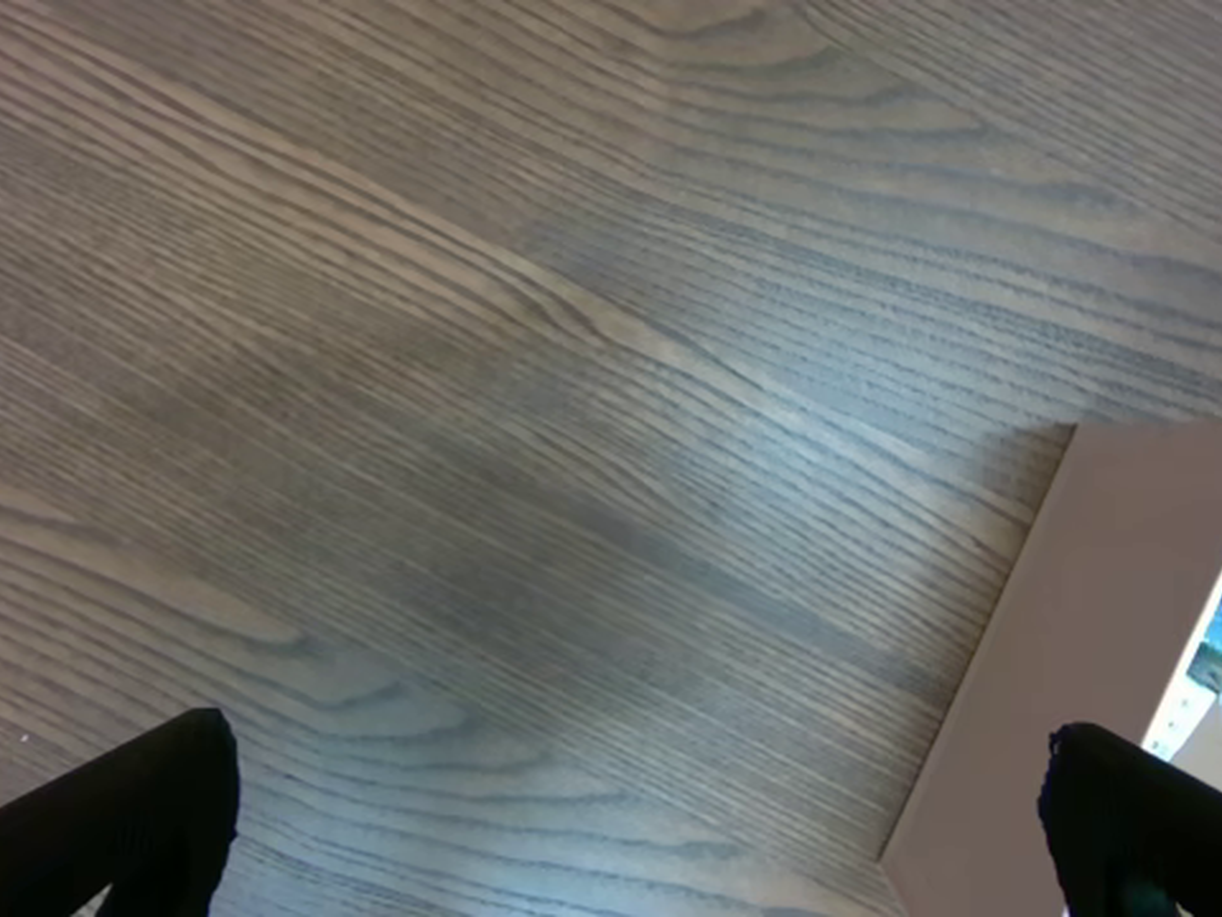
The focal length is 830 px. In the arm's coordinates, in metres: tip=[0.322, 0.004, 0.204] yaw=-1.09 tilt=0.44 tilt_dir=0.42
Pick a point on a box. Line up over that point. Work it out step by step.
Box: pixel (1162, 492)
Where the gripper would land: (628, 543)
Error right in the picture ≈ 0.161 m
Error up in the picture ≈ 0.022 m
Picture right, in the arm's axes = (cos(yaw), sin(yaw)) = (cos(-1.09), sin(-1.09)) = (0.462, -0.887)
Picture up, in the arm's axes = (-sin(yaw), cos(yaw)) = (0.887, 0.462)
Move = error right × picture right + error up × picture up = 0.161 × (0.462, -0.887) + 0.022 × (0.887, 0.462) = (0.094, -0.133) m
Target = tip + move = (0.322, 0.004) + (0.094, -0.133) = (0.416, -0.129) m
Distance to move = √(0.094² + (-0.133)²) = 0.163 m
Lined up before moving (within 0.02 m)? 0.163 ≥ 0.02, so no
